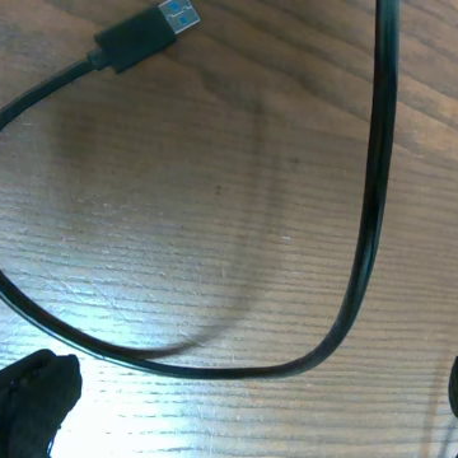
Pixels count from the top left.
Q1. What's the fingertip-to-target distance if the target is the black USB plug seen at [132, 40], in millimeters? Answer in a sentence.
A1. The fingertips are 134mm from the black USB plug seen at [132, 40].

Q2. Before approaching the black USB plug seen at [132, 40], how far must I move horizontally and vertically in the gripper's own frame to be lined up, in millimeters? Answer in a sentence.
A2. To center the black USB plug seen at [132, 40] on the tool axis, the gripper moves 51mm to the left and 68mm up.

